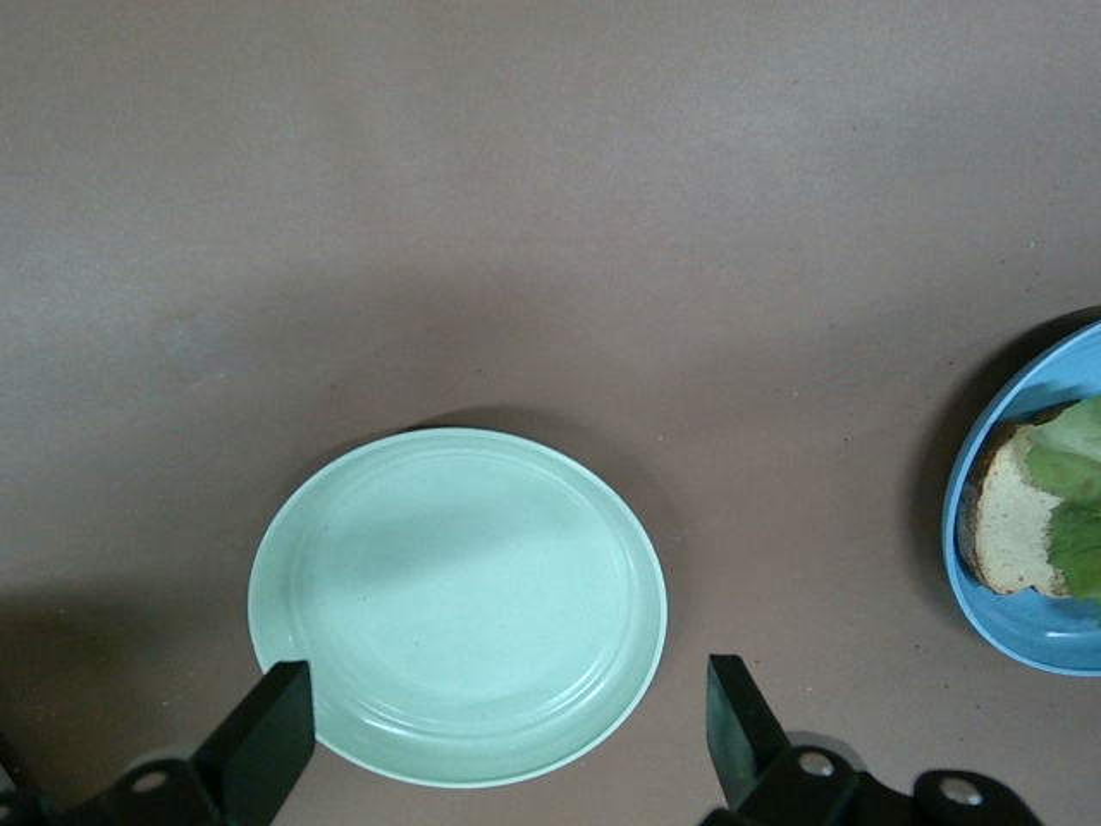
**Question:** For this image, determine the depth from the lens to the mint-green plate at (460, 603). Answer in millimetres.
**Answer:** The mint-green plate at (460, 603) sits about 340 mm away.

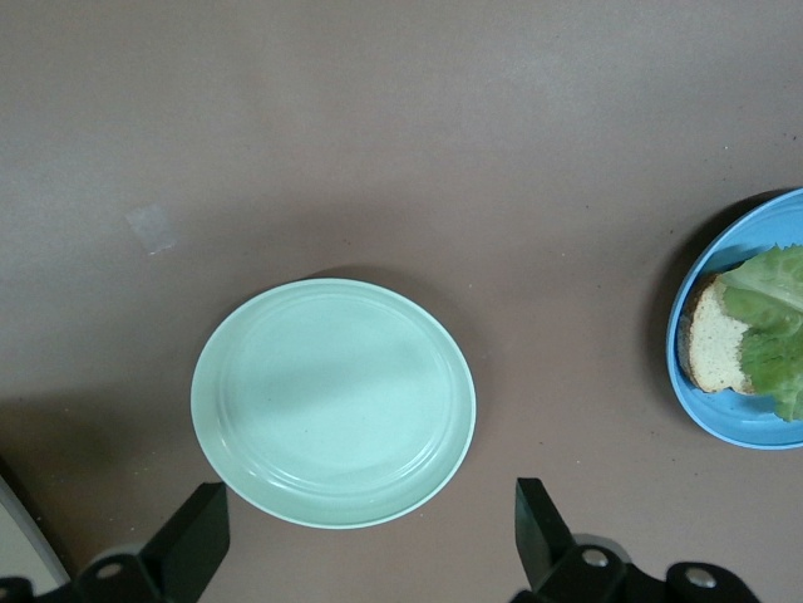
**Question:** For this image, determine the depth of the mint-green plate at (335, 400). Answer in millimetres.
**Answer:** The mint-green plate at (335, 400) sits about 362 mm away.

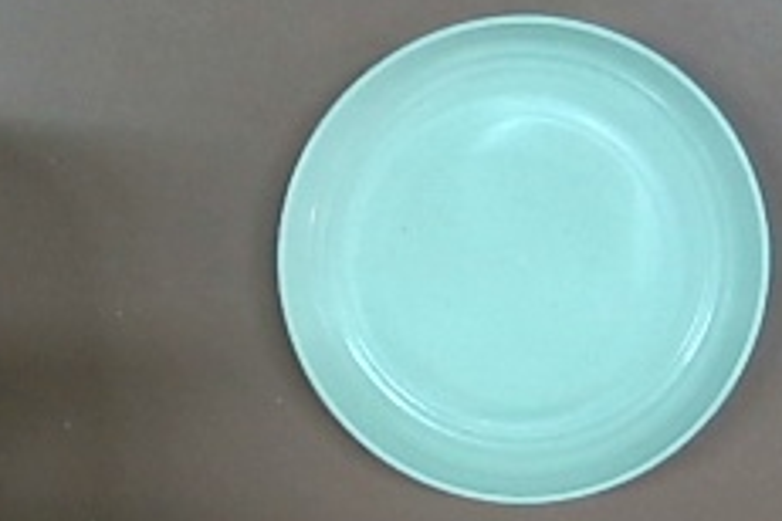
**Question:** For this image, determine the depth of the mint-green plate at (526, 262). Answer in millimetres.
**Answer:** The mint-green plate at (526, 262) sits about 552 mm away.

